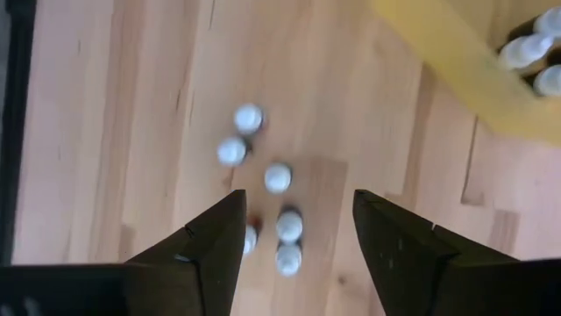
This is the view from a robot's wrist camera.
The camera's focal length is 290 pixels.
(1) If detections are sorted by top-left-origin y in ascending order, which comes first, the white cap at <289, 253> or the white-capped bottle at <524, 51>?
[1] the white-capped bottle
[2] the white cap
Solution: 1
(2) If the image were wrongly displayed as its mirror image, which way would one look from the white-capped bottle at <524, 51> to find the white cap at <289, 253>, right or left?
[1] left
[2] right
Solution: 2
